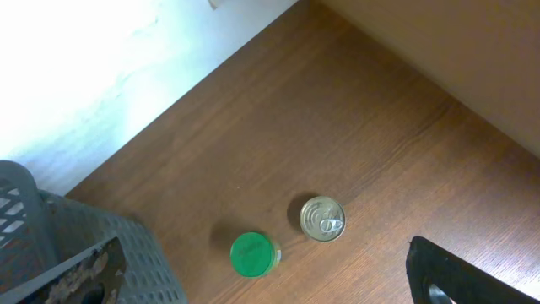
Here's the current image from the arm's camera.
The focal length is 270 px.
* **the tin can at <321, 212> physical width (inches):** 3
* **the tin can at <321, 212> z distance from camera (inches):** 18
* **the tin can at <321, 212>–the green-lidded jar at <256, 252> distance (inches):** 5
